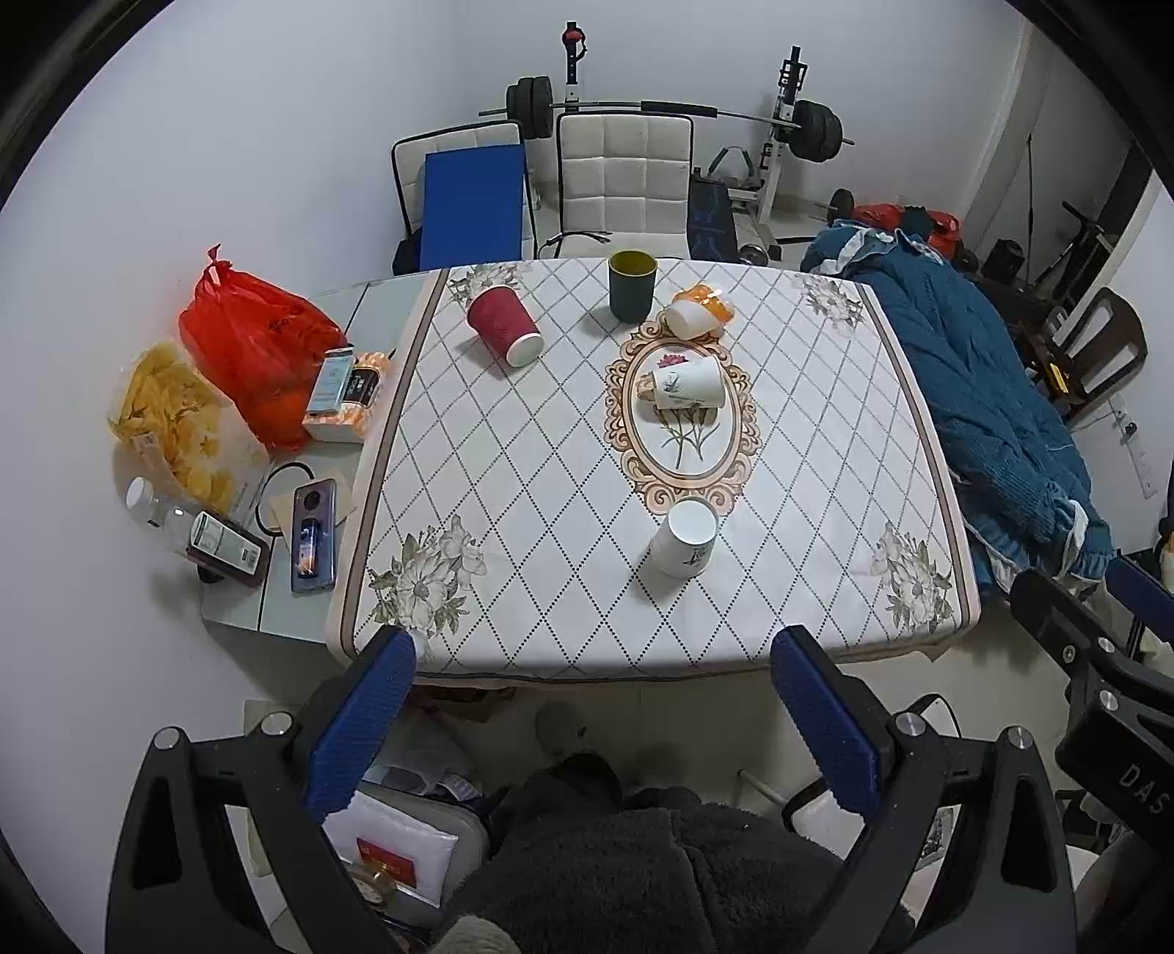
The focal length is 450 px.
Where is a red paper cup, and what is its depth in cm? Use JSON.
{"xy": [505, 325], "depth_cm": 61.2}
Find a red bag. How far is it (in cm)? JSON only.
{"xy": [250, 338], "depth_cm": 49.6}
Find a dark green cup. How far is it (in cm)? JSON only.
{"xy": [632, 285], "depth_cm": 61.6}
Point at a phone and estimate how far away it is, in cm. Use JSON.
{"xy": [314, 536], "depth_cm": 53.4}
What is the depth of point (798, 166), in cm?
191.1
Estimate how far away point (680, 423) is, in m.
0.612
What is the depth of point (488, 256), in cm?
112.0
